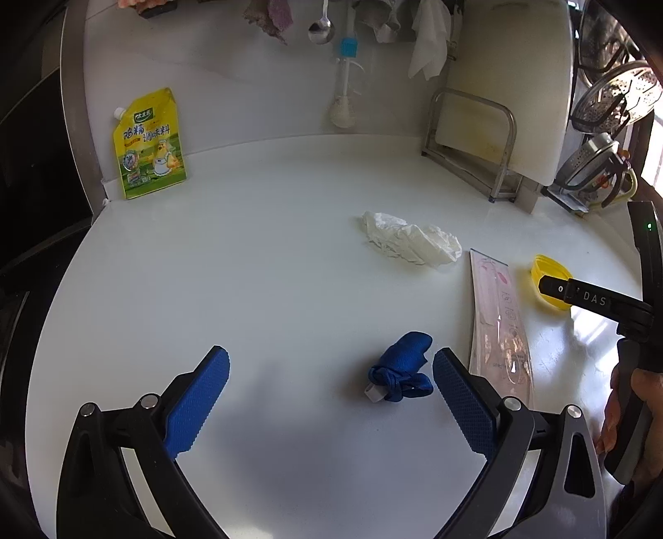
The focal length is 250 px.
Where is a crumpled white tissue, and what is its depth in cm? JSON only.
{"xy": [410, 241], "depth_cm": 22.7}
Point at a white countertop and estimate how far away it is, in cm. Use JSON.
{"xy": [249, 270], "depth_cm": 21.8}
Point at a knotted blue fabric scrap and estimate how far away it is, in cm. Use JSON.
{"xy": [400, 369], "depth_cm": 13.4}
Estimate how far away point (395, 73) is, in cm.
36.1
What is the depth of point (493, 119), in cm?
29.8
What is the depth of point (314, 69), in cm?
32.8
